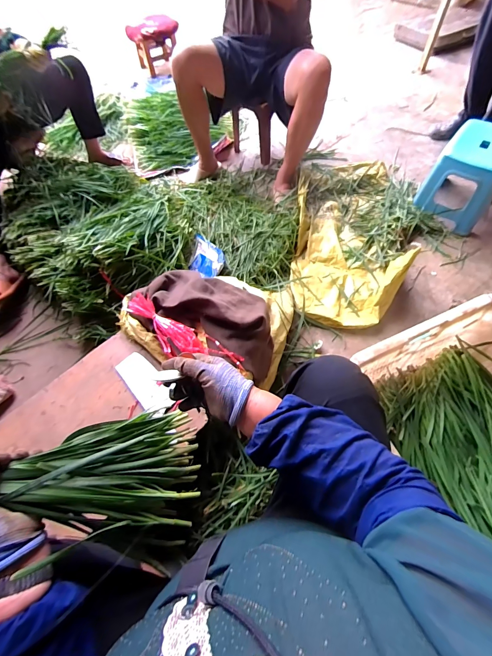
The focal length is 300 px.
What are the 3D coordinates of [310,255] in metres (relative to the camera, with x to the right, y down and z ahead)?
(0.260, -0.290, 1.211)

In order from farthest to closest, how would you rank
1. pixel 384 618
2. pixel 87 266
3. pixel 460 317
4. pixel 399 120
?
pixel 399 120, pixel 87 266, pixel 460 317, pixel 384 618

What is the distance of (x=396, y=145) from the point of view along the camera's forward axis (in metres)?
1.610

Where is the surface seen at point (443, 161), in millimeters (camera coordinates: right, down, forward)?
(733, -616, 1122)

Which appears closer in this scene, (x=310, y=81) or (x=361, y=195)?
(x=310, y=81)

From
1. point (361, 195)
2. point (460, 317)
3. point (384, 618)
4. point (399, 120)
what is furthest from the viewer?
point (399, 120)

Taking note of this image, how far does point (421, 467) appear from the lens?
0.706 meters

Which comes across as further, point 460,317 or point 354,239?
point 354,239

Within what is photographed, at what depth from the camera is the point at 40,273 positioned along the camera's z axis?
42.29 inches

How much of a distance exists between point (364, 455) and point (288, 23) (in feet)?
5.121

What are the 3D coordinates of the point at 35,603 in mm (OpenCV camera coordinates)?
(-231, 302, 333)

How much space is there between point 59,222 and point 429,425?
1.422m

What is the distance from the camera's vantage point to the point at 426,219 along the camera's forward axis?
1.257m

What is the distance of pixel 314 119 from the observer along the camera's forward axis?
115.1 centimetres

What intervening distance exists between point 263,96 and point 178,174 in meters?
0.513

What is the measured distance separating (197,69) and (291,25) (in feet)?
1.350

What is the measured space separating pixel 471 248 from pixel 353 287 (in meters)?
0.549

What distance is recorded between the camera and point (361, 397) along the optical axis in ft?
1.502

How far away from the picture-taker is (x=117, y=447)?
1.430 ft

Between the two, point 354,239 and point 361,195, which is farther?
point 361,195

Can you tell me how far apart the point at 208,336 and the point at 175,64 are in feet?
3.542

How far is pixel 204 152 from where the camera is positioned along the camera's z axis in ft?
4.559

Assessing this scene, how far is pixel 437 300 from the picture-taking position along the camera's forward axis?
110.9 centimetres
